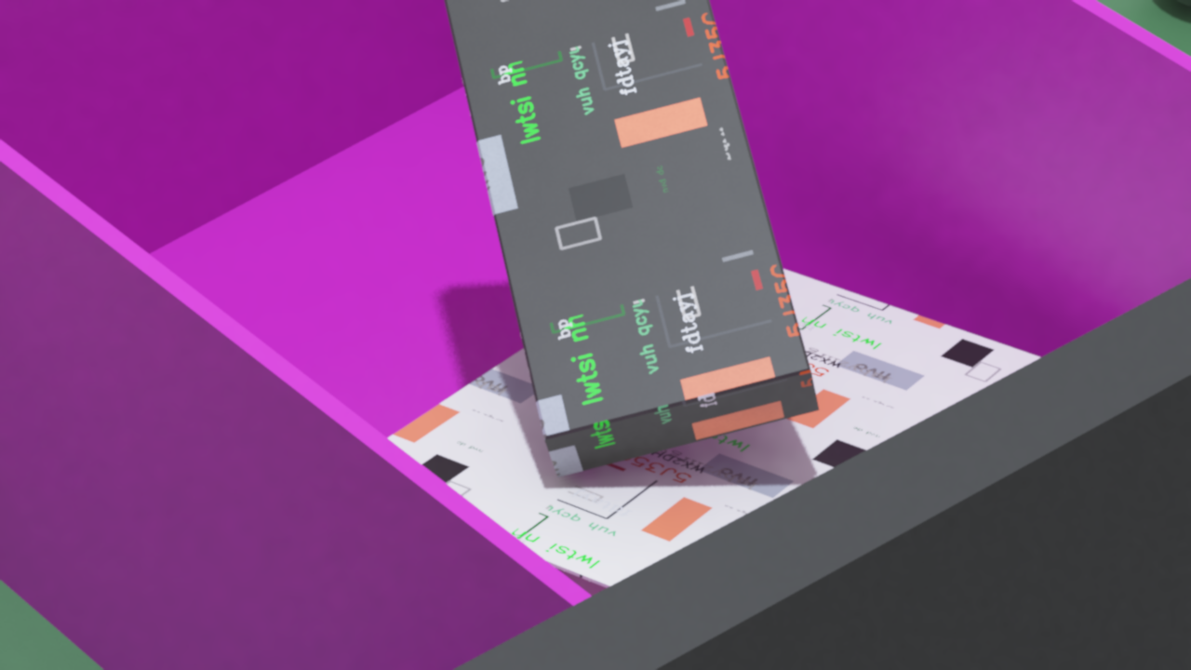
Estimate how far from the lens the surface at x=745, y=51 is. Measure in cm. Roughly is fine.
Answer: 119 cm
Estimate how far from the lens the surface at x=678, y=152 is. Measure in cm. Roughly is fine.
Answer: 104 cm
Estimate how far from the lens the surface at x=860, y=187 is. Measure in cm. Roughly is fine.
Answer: 118 cm
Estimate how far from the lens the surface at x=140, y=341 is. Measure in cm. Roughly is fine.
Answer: 96 cm
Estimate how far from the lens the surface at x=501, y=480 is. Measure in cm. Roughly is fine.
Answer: 101 cm
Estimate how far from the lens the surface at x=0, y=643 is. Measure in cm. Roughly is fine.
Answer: 107 cm
